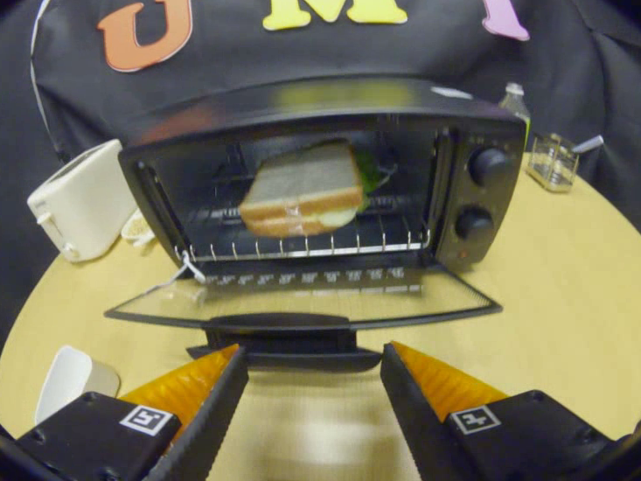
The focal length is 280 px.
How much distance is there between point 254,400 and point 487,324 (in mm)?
225

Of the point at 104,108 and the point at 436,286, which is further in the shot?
the point at 104,108

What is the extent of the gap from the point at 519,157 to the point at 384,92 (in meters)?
0.140

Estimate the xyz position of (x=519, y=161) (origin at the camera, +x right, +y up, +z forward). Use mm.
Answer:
(165, 75, 180)

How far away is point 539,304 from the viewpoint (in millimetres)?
223

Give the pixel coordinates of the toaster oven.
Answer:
(323, 175)

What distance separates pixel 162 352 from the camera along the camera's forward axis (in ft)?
0.764

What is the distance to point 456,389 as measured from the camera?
0.088m

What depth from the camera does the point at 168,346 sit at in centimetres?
24.0

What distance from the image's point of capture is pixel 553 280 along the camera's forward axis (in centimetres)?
24.1

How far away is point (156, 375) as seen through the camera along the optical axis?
0.209 metres

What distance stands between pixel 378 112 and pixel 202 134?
12.6 cm

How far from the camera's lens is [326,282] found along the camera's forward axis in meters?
0.288

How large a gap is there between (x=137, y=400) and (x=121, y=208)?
18.13 inches

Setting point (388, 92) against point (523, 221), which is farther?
point (523, 221)

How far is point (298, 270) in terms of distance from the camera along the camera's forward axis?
299mm

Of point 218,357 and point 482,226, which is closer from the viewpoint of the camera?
point 218,357

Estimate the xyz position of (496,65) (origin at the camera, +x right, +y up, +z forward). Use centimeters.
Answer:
(46.4, 52.8, 47.5)
